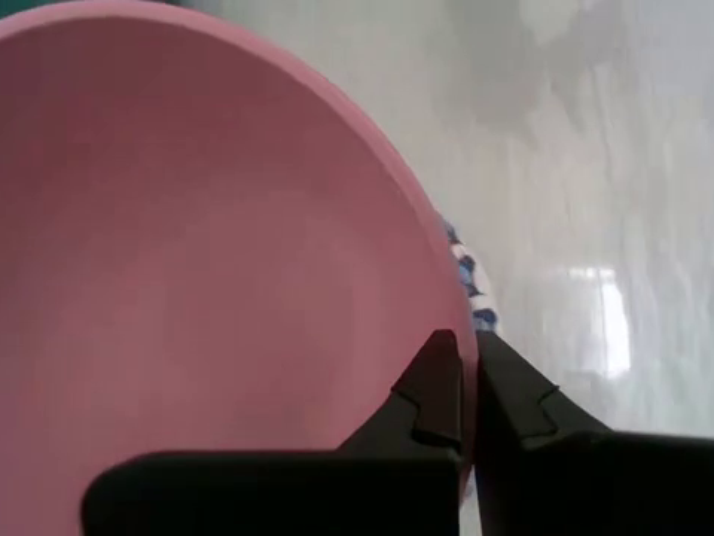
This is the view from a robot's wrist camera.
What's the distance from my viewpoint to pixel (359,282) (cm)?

Approx. 12.1 cm.

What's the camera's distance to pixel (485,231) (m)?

Approx. 0.277 m.

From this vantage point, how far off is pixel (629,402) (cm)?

Approx. 23.6 cm.

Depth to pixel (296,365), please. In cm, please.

Approx. 13.2 cm.

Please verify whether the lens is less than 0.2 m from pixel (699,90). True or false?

False.

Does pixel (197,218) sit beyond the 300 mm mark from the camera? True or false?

False.

